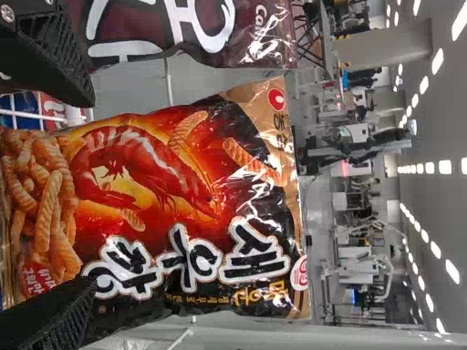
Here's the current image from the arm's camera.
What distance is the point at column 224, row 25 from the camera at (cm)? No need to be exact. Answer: Around 24 centimeters.
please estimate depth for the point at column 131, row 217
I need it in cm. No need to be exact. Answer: I'd say 22 centimeters.
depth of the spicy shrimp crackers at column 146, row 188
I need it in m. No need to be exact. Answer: 0.22 meters from the camera.
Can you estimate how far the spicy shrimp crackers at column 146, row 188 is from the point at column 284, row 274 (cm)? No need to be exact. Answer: approx 11 centimeters
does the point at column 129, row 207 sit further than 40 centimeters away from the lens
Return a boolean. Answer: false
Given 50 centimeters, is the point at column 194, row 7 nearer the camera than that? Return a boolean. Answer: true
